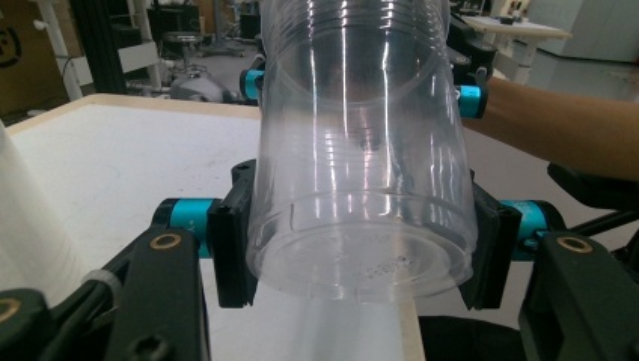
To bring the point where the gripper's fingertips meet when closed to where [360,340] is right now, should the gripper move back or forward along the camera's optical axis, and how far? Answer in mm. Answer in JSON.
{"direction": "forward", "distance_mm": 105}

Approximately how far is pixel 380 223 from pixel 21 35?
2712 millimetres

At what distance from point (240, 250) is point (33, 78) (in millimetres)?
2707

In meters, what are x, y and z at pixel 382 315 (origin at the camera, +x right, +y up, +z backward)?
(0.045, -0.098, -0.237)

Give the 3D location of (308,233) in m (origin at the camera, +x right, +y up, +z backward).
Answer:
(-0.002, -0.011, -0.070)

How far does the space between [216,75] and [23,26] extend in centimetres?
129.7

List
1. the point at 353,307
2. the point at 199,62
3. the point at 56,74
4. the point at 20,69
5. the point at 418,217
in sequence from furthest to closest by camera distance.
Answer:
the point at 199,62 > the point at 56,74 > the point at 20,69 > the point at 353,307 > the point at 418,217

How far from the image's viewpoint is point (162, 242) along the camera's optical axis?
69 millimetres

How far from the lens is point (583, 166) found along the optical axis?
0.302 meters

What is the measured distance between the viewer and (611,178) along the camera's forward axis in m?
0.312

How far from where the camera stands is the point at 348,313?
0.236 m

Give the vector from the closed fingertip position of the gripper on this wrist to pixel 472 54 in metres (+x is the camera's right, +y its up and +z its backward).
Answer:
(0.073, 0.075, -0.061)

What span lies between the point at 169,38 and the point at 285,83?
3.171 meters

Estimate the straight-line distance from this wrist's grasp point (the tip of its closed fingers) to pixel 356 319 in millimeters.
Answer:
151

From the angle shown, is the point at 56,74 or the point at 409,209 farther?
the point at 56,74

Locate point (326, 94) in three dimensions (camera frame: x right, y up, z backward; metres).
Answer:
(0.002, 0.022, -0.083)

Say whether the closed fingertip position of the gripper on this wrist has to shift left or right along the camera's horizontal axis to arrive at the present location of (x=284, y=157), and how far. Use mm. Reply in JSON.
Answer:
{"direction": "left", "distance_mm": 18}

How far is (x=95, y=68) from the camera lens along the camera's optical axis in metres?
1.205

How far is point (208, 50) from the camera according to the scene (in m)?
3.461

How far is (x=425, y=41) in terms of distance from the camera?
89 mm

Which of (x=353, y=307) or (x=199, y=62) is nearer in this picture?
(x=353, y=307)

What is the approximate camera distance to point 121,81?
1.264 meters

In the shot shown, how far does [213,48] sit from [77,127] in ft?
11.223

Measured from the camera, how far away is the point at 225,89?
2.017 meters

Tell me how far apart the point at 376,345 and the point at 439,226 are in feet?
0.577

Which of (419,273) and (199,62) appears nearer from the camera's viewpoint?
(419,273)

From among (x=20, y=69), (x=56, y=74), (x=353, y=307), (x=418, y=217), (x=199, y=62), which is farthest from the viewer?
(x=199, y=62)
